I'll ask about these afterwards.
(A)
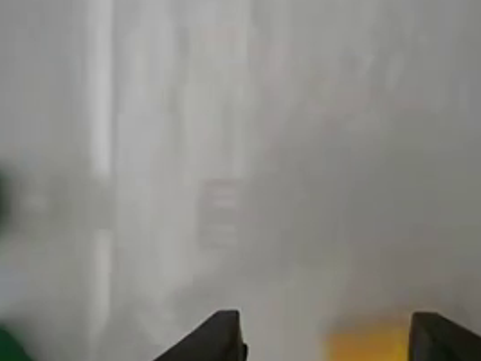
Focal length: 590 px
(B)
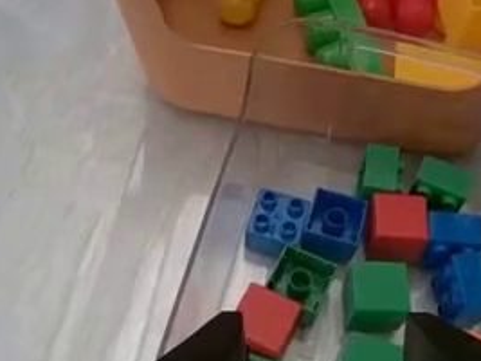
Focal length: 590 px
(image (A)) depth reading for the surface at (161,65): 24.1 centimeters.
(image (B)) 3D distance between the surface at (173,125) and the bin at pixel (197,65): 5.7 centimeters.
